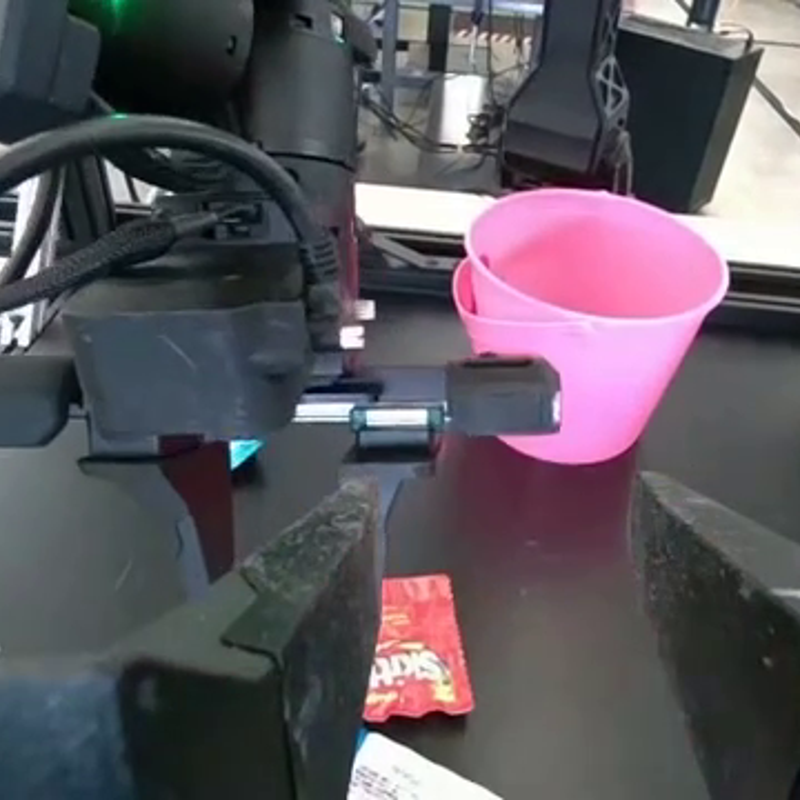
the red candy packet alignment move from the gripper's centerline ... 16 millimeters left and 172 millimeters down
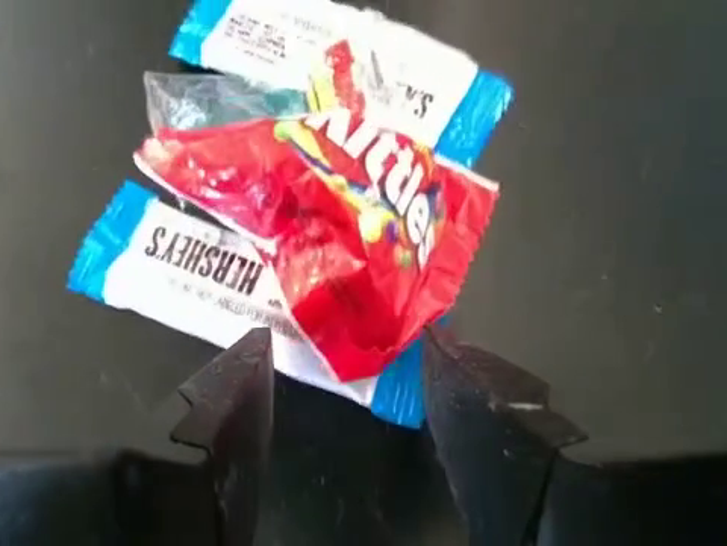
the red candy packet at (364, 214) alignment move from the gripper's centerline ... 3 millimeters right and 31 millimeters up
